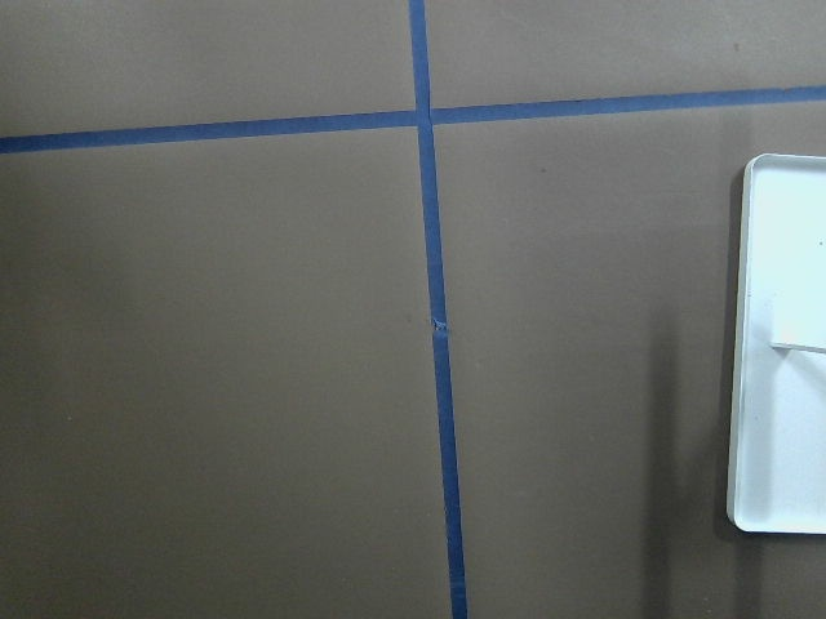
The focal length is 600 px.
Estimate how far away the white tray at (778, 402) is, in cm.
38.9
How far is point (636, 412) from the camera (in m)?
0.387
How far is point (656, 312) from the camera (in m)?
0.387
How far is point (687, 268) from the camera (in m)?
0.387
